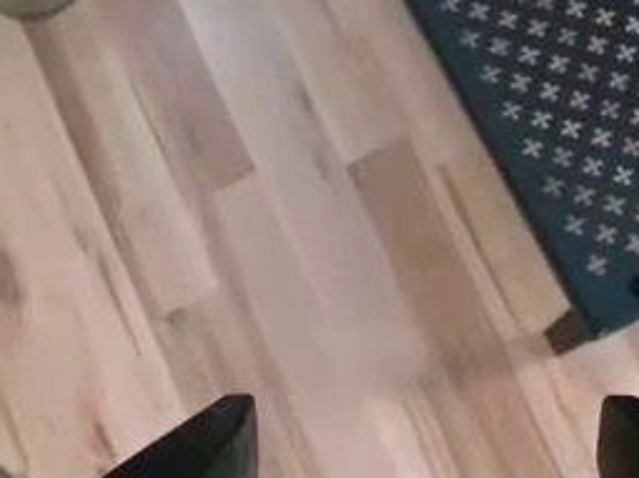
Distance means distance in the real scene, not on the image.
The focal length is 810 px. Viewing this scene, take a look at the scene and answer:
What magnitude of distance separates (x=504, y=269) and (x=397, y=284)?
58 millimetres

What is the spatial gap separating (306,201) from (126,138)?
111 mm

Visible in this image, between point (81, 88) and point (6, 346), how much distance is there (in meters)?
0.153

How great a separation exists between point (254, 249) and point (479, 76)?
185mm

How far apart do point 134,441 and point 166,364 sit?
4.5 cm

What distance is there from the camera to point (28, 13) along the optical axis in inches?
19.31

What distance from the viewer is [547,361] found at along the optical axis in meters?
0.415

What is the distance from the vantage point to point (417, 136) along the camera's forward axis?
44.7 centimetres

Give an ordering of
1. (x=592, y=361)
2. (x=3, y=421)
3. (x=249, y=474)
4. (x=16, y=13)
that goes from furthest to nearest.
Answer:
(x=16, y=13)
(x=3, y=421)
(x=592, y=361)
(x=249, y=474)

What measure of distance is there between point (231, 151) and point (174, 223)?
0.052 m

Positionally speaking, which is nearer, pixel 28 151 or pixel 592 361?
pixel 592 361

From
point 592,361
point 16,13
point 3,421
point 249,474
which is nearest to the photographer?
point 249,474

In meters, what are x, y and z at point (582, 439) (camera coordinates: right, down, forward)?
(0.136, 0.103, 0.405)

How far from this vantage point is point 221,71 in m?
0.471

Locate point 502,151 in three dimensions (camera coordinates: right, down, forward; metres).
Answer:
(0.068, -0.032, 0.299)

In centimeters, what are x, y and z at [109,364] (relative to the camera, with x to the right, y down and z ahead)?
(-11.4, 6.9, 44.8)

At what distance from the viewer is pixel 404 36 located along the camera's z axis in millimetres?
459

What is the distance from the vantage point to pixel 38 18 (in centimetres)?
49.2

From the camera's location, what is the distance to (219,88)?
0.469m

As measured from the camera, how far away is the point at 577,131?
29.6 centimetres

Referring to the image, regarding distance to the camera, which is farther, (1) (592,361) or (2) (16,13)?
(2) (16,13)

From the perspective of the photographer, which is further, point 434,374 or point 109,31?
point 109,31

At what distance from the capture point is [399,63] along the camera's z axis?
1.499ft
